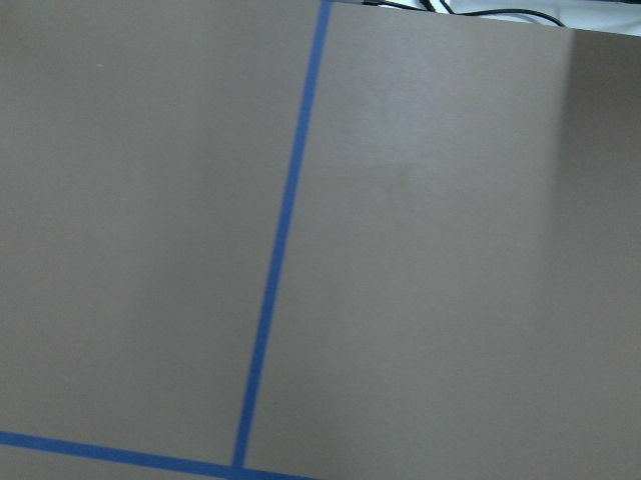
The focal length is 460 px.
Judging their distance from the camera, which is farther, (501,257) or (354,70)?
(354,70)

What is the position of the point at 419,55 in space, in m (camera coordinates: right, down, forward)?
(0.085, -0.158, 0.398)

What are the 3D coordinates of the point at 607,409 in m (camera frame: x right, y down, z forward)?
(0.223, 0.133, 0.357)

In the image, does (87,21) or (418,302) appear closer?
(418,302)

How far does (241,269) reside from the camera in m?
0.375

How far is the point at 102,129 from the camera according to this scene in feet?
1.292

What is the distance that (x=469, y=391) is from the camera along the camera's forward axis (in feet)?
1.183

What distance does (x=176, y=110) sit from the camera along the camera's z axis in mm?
395

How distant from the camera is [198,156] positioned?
0.389 metres

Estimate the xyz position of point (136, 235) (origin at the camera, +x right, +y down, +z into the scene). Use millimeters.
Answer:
(-152, -2, 381)

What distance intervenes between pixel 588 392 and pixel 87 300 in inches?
15.89

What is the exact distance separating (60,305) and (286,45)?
28.8cm

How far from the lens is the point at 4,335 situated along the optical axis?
0.370m

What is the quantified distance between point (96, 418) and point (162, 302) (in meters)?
0.102

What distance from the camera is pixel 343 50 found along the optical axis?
401 millimetres

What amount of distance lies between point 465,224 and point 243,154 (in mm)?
192

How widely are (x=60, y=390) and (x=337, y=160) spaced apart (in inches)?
11.34

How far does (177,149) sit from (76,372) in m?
0.197

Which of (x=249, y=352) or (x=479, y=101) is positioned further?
(x=479, y=101)

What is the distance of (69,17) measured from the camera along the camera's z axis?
0.409 metres

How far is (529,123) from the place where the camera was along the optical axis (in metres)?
0.387
